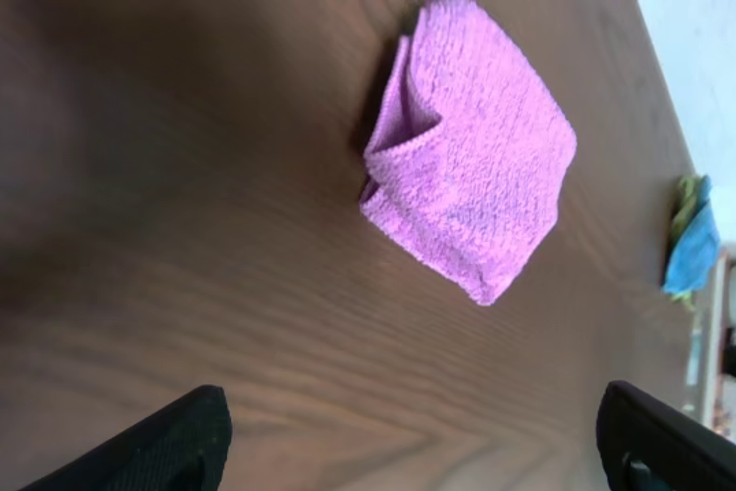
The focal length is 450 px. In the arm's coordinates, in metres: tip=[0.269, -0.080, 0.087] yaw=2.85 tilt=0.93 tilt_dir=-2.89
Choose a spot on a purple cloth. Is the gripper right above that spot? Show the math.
Purple cloth: at (471, 149)
Where the gripper would land: (194, 331)
Gap right in the image ≈ 0.122 m
Gap up in the image ≈ 0.080 m
Image right, in the arm's axes = (cos(yaw), sin(yaw)) = (cos(2.85), sin(2.85)) = (-0.958, 0.287)
Image up, in the arm's axes = (-sin(yaw), cos(yaw)) = (-0.287, -0.958)
Move = gap right × image right + gap up × image up = 0.122 × (-0.958, 0.287) + 0.080 × (-0.287, -0.958) = (-0.140, -0.042) m
Goal = tip + move = (0.269, -0.080) + (-0.140, -0.042) = (0.129, -0.122) m
Length of the move = √((-0.140)² + (-0.042)²) = 0.146 m
Lined up (within 0.02 m)? 0.146 ≥ 0.02, so no
